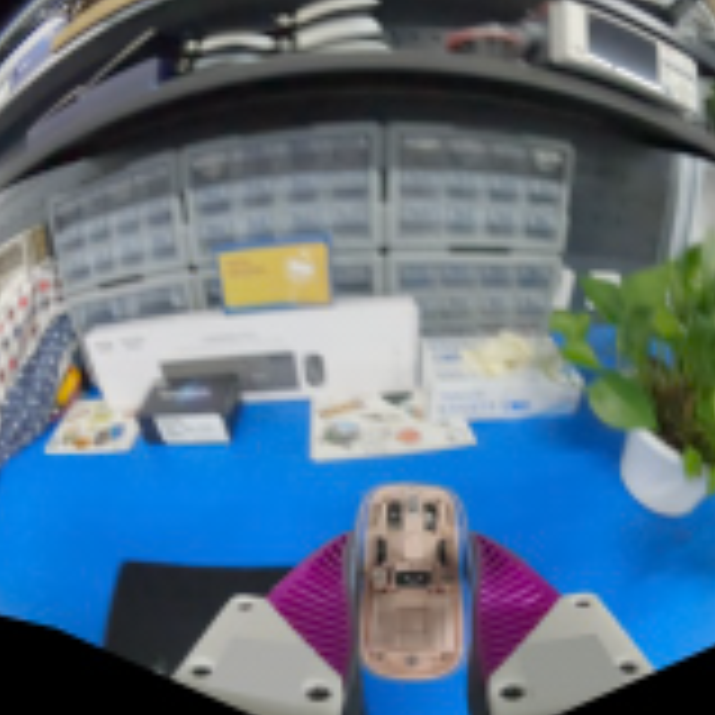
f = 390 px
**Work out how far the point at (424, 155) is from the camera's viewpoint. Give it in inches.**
19.1

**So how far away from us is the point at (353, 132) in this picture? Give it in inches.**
18.4

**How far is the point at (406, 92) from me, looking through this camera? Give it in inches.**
21.5

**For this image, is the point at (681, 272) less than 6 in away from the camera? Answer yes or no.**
No

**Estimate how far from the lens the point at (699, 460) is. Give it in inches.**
9.7

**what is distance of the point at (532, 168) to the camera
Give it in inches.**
19.2

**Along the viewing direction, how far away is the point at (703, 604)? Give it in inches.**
8.2

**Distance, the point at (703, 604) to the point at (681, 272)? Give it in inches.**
15.3

